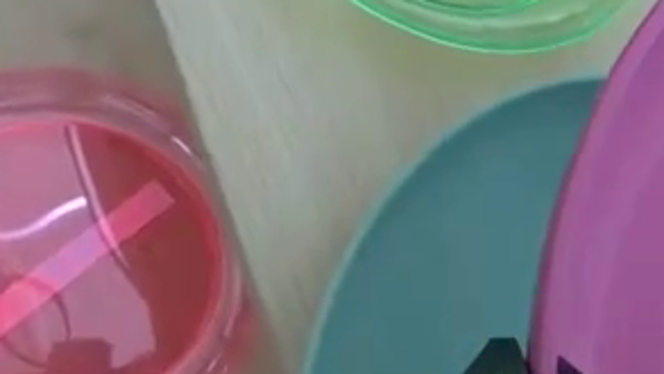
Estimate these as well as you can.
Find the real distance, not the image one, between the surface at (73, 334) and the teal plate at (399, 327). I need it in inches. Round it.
Around 7 inches.
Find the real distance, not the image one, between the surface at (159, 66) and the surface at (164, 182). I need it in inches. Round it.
Around 2 inches.
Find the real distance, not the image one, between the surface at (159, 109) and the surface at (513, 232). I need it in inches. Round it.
Around 8 inches.
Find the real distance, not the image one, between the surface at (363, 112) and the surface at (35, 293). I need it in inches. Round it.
Around 7 inches.
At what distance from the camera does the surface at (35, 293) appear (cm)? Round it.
It's about 30 centimetres away.
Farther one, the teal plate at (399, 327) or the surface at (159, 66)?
It's the surface at (159, 66).
